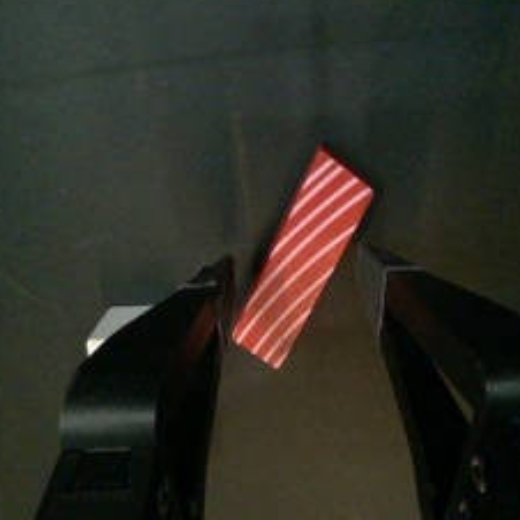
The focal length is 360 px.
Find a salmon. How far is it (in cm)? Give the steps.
Pixel: (304, 256)
Edge pixels: (271, 244), (329, 273)
Apparent span = √((329 - 271)² + (273 - 244)²) = 65 px
Physical span ≈ 2.4 cm
Depth = focal length · physical span / apparent span = 360 · 2.4 / 65 = 13.3 cm
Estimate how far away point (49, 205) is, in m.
0.153
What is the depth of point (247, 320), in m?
0.146
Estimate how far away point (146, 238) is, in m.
0.153
